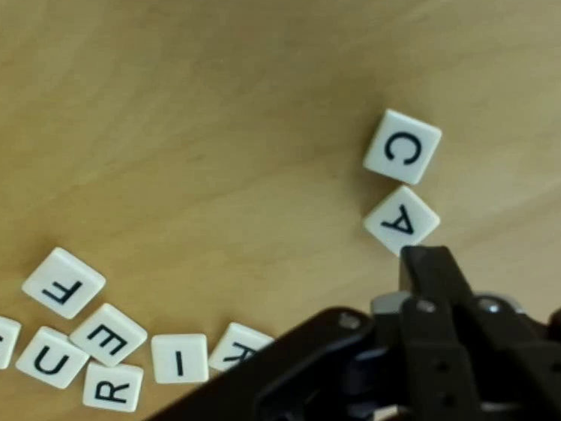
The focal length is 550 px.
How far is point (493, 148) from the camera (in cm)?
17.3
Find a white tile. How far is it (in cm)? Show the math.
Pixel: (64, 284)
Endpoints: (38, 266), (88, 301)
Span in the image = sqrt((88 - 38)^2 + (301 - 266)^2) = 61 px
Real span ≈ 1.8 cm
Depth = focal length * real span / span in the image = 550 * 1.8 / 61 = 16.2 cm
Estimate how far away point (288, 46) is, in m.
0.15
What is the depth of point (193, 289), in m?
0.18
